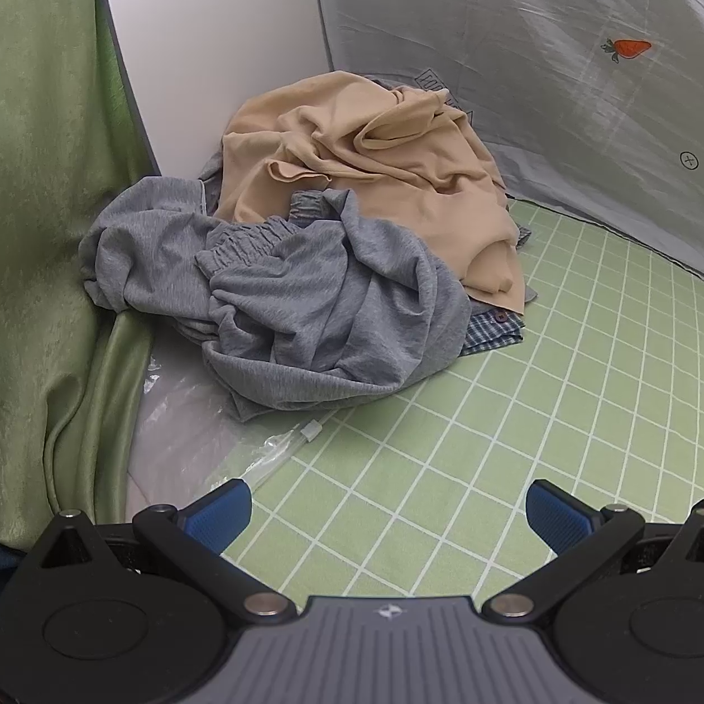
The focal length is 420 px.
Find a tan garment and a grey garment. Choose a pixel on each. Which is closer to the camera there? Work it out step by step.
Tan garment: at (412, 158), depth ≈ 40.8 cm
Grey garment: at (350, 312), depth ≈ 32.8 cm
Compare the depths: 32.8 < 40.8
Closer: grey garment
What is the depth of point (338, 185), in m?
0.393
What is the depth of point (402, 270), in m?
0.314
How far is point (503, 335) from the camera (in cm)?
39.6
